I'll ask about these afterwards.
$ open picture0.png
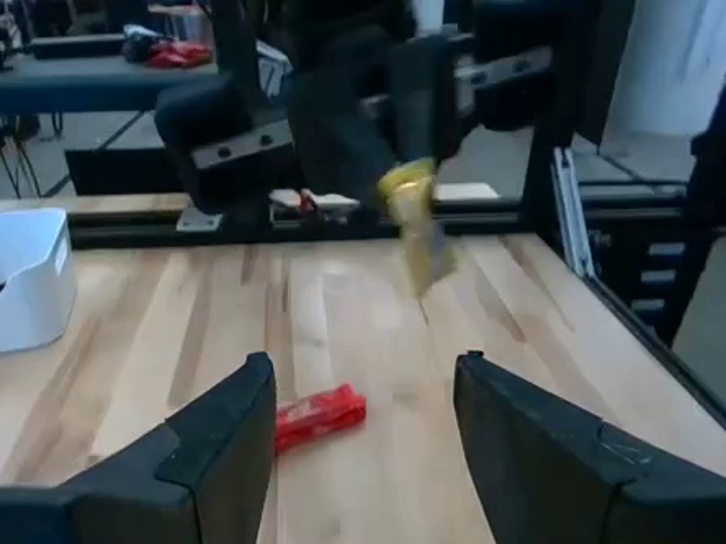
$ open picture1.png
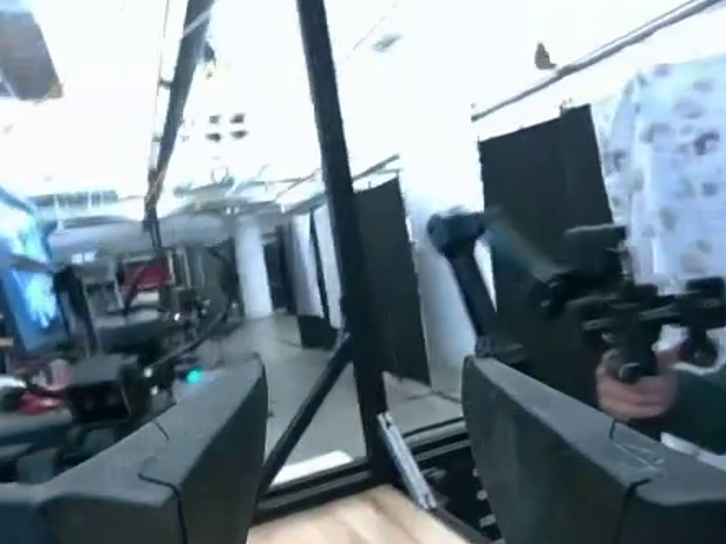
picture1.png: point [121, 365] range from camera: 0.402 metres.
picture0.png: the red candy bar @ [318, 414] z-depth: 0.372 metres.
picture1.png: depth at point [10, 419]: 0.914 metres.
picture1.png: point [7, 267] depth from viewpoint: 0.925 metres.
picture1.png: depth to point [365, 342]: 0.801 metres.
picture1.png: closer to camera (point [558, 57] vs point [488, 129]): Point [558, 57].
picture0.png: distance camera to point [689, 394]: 0.429 metres.
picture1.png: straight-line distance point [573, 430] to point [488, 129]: 3.797 metres.
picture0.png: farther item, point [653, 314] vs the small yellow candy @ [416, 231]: Point [653, 314].
